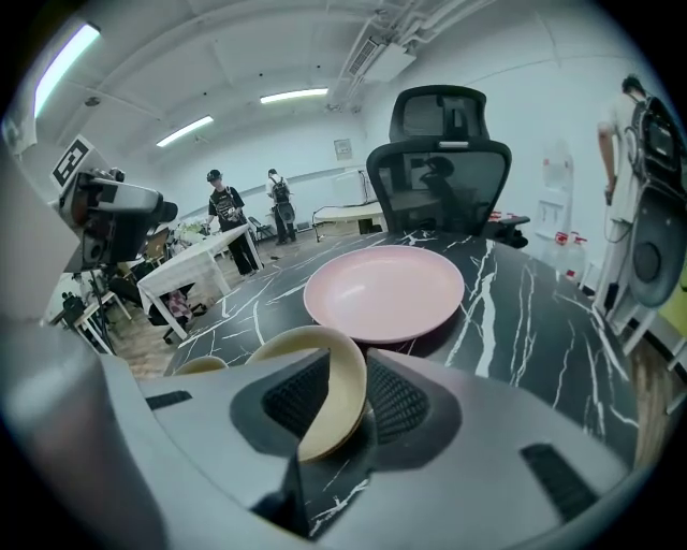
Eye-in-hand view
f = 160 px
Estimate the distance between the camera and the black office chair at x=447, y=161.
Approximately 0.384 metres
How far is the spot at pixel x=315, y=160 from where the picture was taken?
Approximately 3.714 metres
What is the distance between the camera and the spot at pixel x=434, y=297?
Approximately 0.219 metres
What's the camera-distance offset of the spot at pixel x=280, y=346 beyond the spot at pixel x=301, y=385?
Approximately 0.077 metres
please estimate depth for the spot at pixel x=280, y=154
Approximately 3.444 metres
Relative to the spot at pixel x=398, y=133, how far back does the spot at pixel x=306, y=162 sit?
Approximately 3.293 metres
